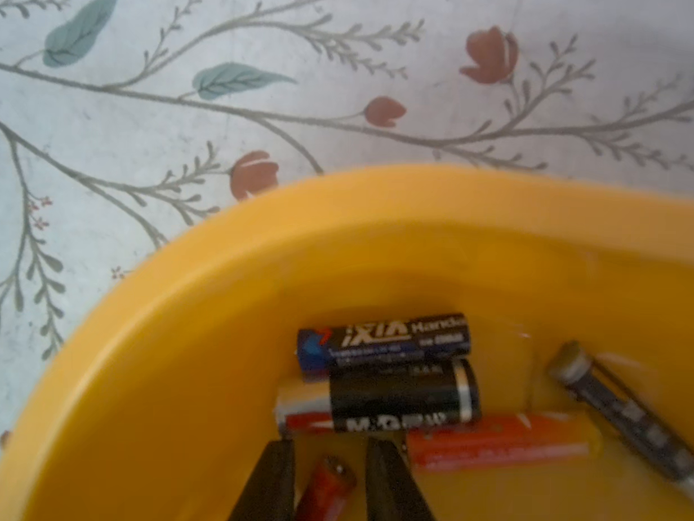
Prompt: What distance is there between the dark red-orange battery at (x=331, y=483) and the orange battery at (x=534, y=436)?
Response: 5.0cm

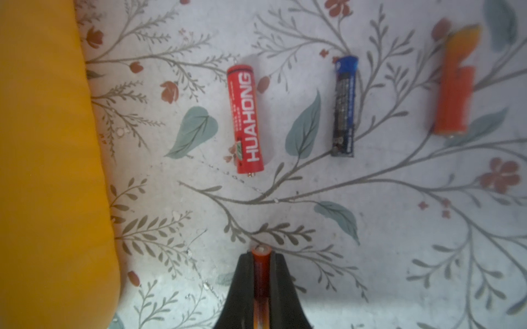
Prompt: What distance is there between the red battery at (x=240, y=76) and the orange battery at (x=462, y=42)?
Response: 9.5cm

